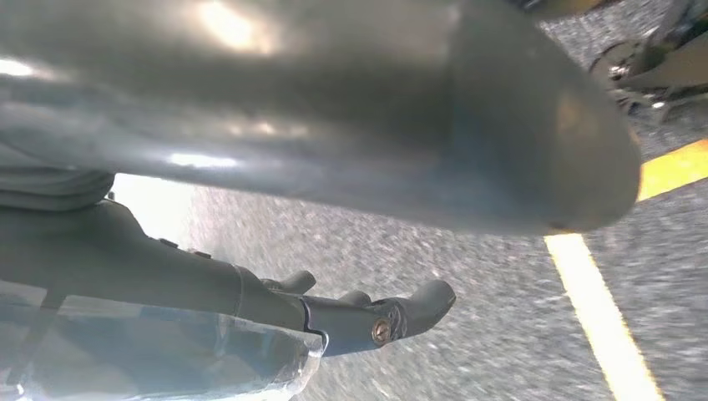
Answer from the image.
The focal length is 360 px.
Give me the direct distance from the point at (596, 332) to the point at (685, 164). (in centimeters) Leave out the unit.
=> 27
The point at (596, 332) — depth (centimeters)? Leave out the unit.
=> 54
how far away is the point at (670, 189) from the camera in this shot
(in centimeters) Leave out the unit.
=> 49
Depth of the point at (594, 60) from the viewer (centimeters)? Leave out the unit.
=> 55
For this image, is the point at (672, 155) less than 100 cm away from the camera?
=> yes
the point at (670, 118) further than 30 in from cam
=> no
